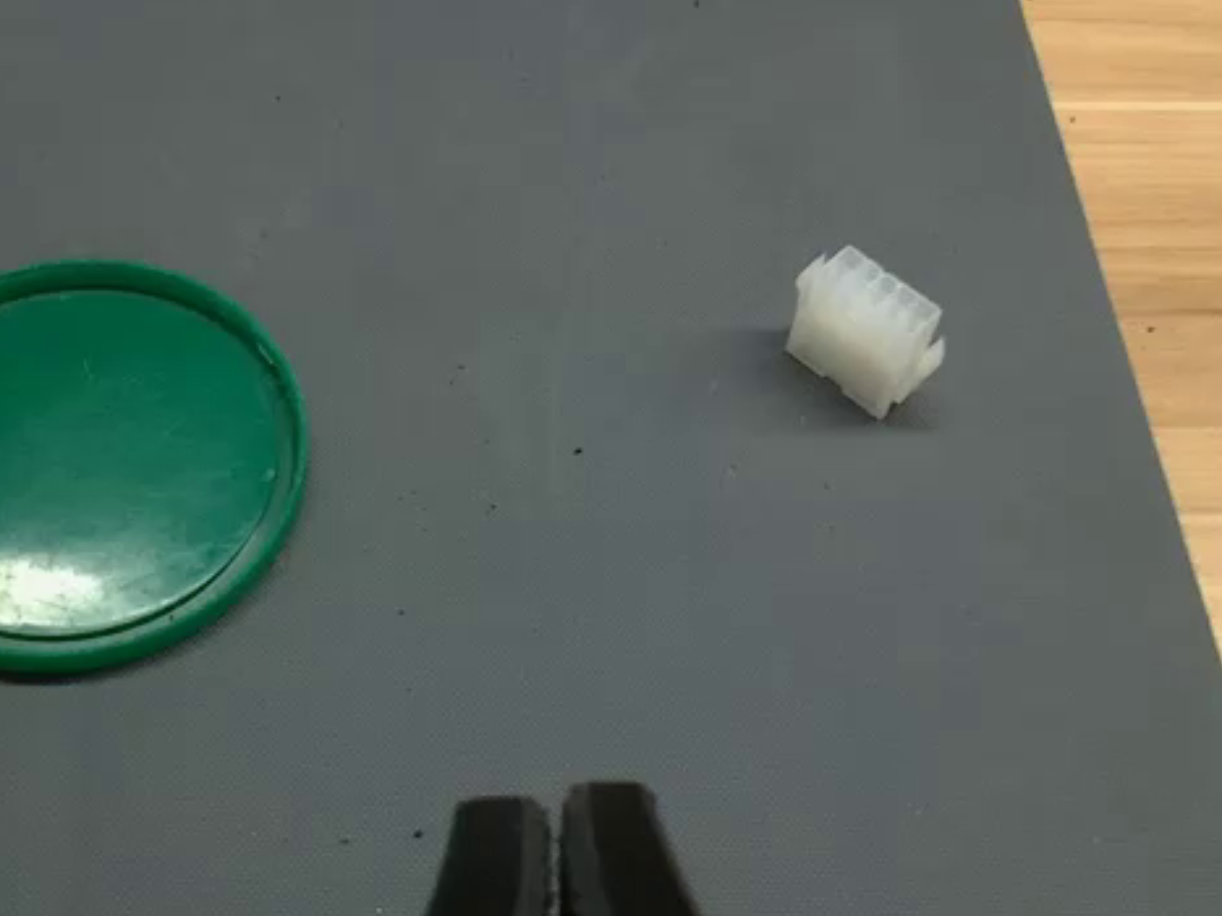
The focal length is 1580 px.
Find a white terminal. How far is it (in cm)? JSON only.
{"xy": [864, 328], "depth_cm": 29.6}
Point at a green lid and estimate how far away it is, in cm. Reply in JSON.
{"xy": [64, 459], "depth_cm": 29.2}
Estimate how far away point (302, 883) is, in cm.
25.4
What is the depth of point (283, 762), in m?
0.265
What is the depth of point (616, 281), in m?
0.323
